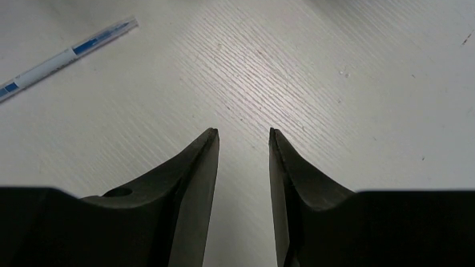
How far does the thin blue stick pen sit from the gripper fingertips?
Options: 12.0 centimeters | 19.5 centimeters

19.5 centimeters

